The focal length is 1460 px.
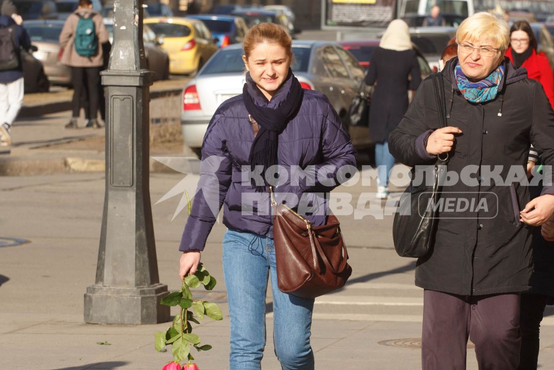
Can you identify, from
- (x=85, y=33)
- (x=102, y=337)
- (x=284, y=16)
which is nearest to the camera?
(x=102, y=337)

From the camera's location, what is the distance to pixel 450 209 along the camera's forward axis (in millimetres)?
5338

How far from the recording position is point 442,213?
17.6 ft

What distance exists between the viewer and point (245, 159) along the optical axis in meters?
5.51

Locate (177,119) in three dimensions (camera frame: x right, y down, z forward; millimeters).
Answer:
(-1447, -956, 21353)

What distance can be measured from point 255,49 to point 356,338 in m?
3.27

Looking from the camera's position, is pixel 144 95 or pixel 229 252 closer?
pixel 229 252

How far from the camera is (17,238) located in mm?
12846

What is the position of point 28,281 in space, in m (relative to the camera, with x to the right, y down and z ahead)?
(-1.84, 0.71, 10.88)

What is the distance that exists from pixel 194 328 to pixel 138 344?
81 cm

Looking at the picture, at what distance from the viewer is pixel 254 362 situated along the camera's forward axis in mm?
5532

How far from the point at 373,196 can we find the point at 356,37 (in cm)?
2048

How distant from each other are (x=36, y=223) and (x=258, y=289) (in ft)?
27.5

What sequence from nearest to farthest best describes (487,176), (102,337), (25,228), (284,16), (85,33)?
(487,176), (102,337), (25,228), (85,33), (284,16)

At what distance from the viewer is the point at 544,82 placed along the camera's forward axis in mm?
12374

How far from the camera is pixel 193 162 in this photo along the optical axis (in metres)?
17.2

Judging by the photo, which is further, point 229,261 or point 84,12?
point 84,12

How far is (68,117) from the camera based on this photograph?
25.2 m

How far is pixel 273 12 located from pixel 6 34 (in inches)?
1344

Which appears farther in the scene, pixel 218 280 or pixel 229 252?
pixel 218 280

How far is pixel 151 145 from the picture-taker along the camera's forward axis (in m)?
20.1

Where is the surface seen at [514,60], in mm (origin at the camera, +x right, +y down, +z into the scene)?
(1947, -1017, 11883)

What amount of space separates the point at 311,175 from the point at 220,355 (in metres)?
2.58
